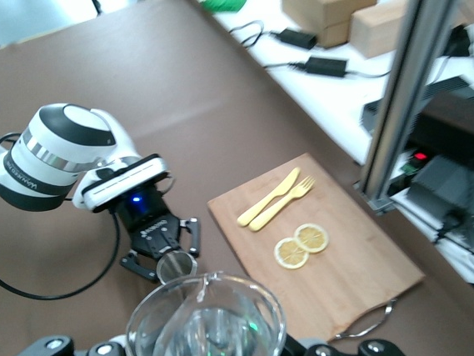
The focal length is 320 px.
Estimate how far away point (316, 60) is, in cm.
88.4
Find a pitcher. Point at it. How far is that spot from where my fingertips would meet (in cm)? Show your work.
Where the fingertips would meet: at (225, 319), depth ≈ 16.4 cm
Pitcher: at (204, 338), depth ≈ 13.4 cm
Ahead = object depth - fingertip depth = 13.4 - 16.4 = -3.0 cm
Right of the fingertips ≈ -0.7 cm
Down from the fingertips ≈ -0.3 cm
Total distance = sqrt(ahead^2 + right^2 + down^2) = sqrt((-3.0)^2 + (-0.7)^2 + (-0.3)^2) = 3.1 cm
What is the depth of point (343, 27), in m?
0.915
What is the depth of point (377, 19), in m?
0.845
